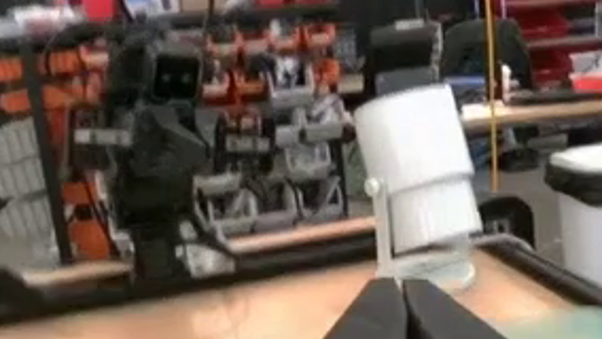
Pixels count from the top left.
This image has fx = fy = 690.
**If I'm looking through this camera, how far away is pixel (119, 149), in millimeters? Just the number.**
579

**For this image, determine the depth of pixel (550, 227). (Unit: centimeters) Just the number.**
319.1

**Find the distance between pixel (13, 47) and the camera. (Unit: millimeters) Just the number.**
2714

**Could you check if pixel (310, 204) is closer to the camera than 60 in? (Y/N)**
N

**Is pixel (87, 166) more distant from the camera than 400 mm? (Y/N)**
Y

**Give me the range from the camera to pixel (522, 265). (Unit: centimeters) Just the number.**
69.9

